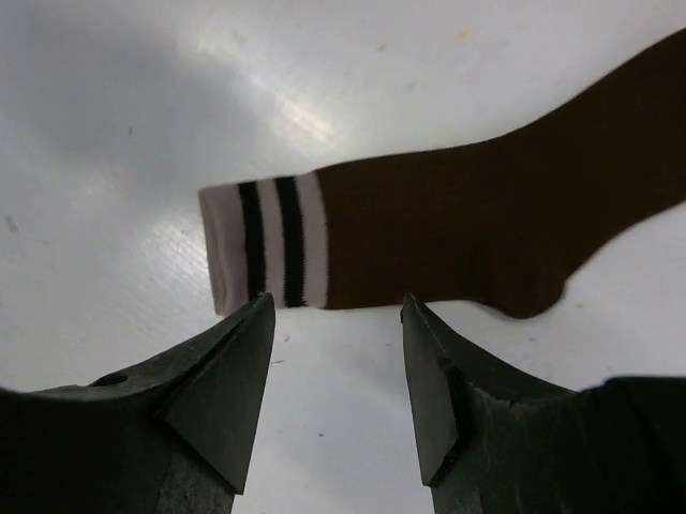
To help a person at the camera spot the striped cuff at pixel (265, 225), should I tell them it's right or left of the brown sock at pixel (489, 222)?

Left.

Counting sideways only, which of the brown sock at pixel (489, 222) or the striped cuff at pixel (265, 225) sits farther from the left side of the frame?

The brown sock.

